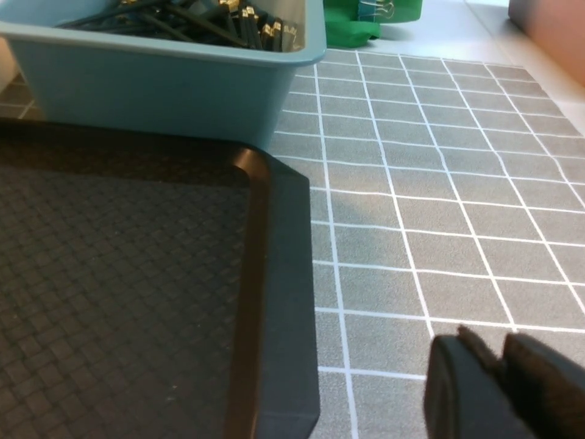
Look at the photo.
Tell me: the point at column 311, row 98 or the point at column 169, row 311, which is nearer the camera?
point at column 169, row 311
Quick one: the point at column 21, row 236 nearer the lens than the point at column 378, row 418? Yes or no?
no
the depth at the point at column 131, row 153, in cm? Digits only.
42.0
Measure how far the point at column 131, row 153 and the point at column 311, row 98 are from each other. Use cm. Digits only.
20.6
